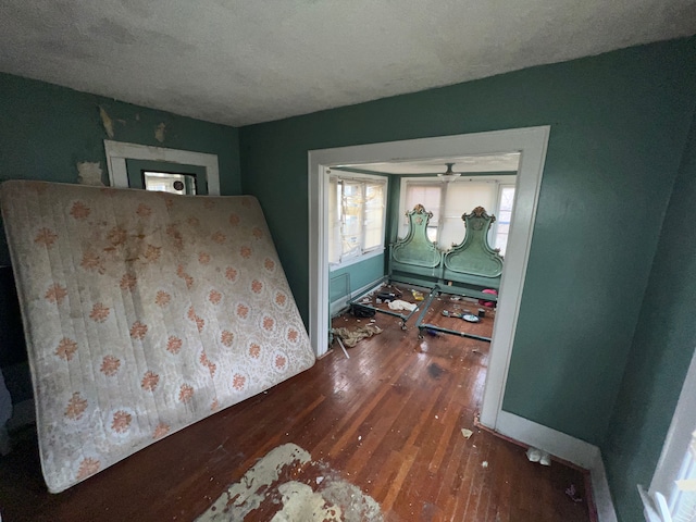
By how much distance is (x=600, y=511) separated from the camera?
134 centimetres

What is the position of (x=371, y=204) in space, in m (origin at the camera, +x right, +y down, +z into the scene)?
(0.38, -0.92, 4.54)

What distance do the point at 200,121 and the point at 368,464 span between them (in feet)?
9.69

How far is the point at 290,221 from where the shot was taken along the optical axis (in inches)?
101

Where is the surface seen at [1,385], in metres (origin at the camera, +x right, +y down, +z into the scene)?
(-1.64, 0.59, 1.31)

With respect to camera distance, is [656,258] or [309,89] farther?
[309,89]

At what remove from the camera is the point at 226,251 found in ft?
7.51

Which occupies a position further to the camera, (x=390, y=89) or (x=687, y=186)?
(x=390, y=89)

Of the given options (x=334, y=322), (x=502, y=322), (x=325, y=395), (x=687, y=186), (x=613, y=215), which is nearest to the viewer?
(x=687, y=186)

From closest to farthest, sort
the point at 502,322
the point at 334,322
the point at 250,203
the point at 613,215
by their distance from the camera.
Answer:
the point at 613,215
the point at 502,322
the point at 250,203
the point at 334,322

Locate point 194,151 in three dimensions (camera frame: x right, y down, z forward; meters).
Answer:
(-1.37, -0.97, 2.45)

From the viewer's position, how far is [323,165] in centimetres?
227

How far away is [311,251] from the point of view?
8.18 feet

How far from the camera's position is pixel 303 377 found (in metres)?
2.43

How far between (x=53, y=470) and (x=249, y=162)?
248 cm

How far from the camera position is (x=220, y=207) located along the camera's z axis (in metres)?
2.39

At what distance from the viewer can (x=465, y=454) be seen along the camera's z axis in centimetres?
171

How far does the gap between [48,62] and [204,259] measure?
51.7 inches

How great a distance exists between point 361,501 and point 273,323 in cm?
137

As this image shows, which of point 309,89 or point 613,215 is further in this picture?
point 309,89

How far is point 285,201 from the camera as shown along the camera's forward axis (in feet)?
8.38

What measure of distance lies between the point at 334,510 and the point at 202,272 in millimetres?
1726

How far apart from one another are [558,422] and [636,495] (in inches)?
22.8
